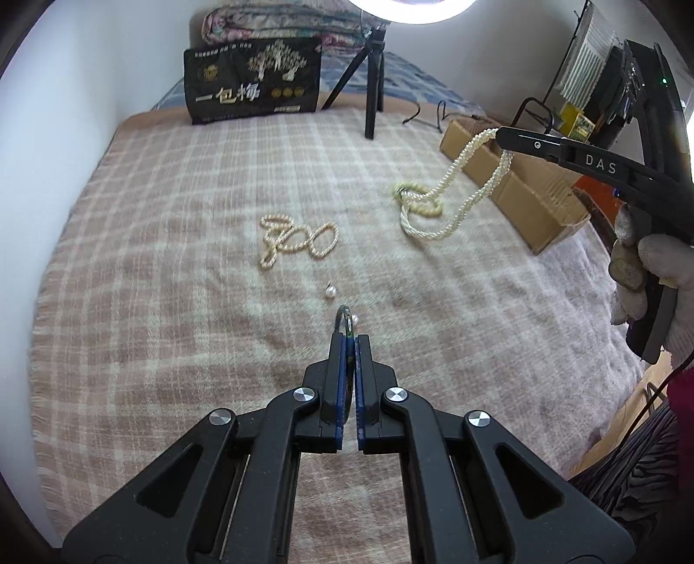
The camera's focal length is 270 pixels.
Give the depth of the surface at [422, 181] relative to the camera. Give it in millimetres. 345
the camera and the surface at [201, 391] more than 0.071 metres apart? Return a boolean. True
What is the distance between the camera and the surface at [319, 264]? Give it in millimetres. 242
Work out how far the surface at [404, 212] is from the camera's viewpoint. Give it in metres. 0.298
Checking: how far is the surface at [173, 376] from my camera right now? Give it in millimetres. 163
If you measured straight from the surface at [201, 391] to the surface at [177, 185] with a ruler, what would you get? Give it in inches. 9.6
